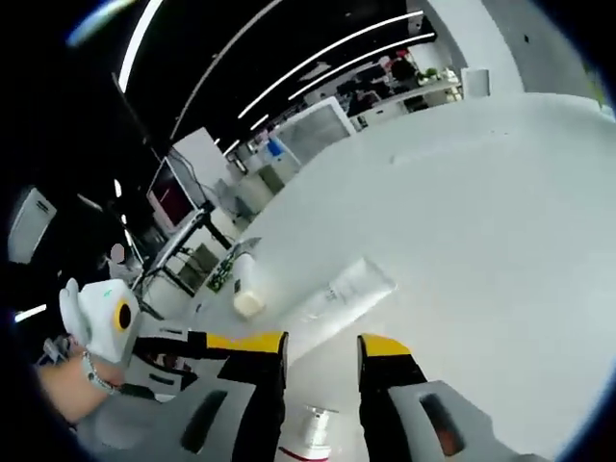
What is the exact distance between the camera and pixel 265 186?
3.57 meters

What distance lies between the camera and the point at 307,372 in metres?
0.15

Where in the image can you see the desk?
(500, 212)

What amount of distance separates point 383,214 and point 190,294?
1582mm

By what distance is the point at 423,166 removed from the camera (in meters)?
0.30

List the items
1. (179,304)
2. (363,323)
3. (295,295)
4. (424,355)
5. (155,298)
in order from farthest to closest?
(179,304) → (155,298) → (295,295) → (363,323) → (424,355)

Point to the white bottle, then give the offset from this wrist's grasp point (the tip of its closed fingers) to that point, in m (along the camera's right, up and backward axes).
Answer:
(248,287), offset (-0.102, -0.004, -0.115)

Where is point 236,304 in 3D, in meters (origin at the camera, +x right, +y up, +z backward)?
(-0.104, -0.079, -0.229)

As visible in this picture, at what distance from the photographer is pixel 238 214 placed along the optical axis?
157.43 inches

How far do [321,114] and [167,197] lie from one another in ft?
2.89

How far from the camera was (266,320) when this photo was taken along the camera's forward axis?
231 mm

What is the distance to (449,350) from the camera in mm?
102

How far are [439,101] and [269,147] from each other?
3.33m

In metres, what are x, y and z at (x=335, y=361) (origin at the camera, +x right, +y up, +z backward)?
(0.012, -0.099, -0.145)

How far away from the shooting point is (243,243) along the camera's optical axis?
1.648 feet

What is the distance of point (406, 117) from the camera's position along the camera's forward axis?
2.224 ft

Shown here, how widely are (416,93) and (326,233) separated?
7.911 feet

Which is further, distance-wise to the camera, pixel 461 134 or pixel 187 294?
pixel 187 294

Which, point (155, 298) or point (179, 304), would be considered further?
point (179, 304)

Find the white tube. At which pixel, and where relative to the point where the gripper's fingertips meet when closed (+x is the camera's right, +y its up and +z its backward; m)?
(346, 289), offset (0.015, 0.007, -0.069)
